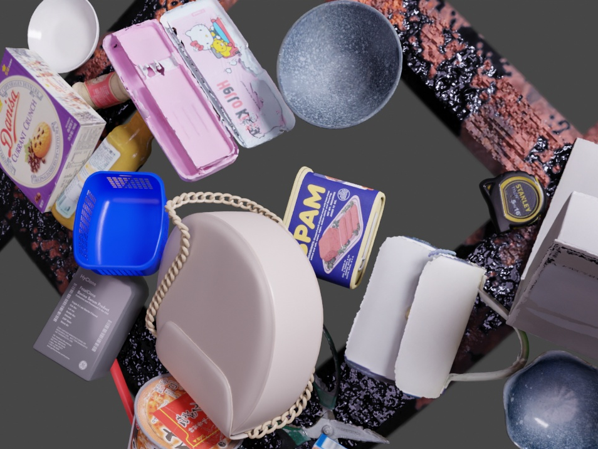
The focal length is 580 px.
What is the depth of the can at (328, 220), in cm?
63.0
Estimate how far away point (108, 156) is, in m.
0.674
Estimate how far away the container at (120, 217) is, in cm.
65.4
